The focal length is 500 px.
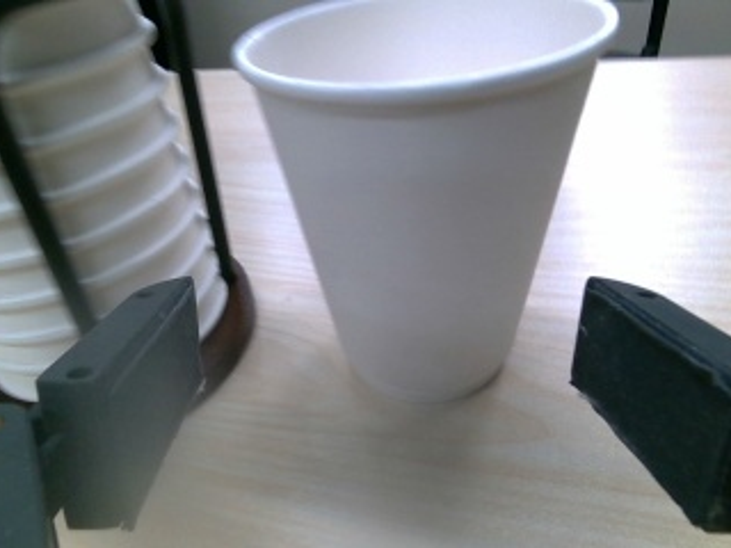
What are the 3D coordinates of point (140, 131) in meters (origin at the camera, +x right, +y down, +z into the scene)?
(-0.063, -0.040, 0.136)

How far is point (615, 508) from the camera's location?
0.132 m

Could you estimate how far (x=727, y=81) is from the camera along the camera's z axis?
0.350m

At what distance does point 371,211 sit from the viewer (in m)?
0.114

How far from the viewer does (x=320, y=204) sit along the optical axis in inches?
4.73

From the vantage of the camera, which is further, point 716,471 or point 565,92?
point 565,92

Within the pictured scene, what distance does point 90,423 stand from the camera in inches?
2.52

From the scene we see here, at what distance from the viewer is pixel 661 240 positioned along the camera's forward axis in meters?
0.219

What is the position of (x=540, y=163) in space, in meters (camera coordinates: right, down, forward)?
(0.039, -0.025, 0.113)

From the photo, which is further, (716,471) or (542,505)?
(542,505)

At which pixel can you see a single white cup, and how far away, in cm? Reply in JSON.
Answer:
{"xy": [423, 195], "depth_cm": 10.8}

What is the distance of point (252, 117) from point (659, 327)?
36.2 centimetres

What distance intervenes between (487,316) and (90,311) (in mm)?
111

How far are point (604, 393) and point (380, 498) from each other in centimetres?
7.6

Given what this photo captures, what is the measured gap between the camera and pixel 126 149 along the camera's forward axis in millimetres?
133

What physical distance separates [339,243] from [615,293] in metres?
0.064

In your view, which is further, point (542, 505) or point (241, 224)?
point (241, 224)

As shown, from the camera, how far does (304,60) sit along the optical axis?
0.148 meters
